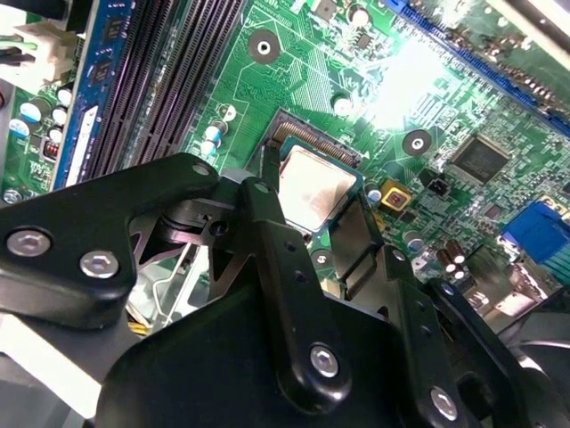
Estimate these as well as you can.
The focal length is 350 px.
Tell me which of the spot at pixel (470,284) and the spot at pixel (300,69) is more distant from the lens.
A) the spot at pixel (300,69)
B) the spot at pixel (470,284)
B) the spot at pixel (470,284)

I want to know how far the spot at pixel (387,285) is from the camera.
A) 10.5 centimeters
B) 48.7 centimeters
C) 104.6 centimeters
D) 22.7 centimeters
A) 10.5 centimeters

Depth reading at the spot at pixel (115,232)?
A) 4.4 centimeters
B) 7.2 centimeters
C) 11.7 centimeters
B) 7.2 centimeters

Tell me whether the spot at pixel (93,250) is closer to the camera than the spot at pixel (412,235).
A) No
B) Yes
B) Yes

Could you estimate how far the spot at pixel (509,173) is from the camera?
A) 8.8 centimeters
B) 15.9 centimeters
B) 15.9 centimeters

